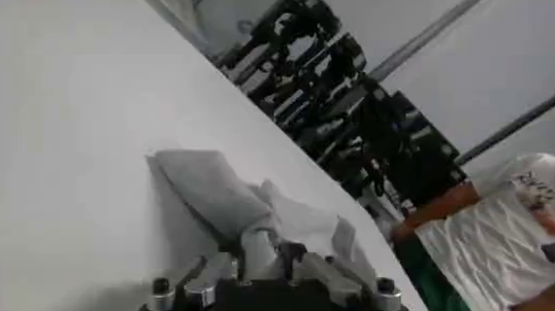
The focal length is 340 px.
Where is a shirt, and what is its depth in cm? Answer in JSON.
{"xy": [499, 246], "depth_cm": 110.4}
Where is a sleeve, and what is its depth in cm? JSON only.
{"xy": [487, 179], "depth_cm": 127.2}
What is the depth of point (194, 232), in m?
0.235
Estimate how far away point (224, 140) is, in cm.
38.8
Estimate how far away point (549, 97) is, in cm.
243.3
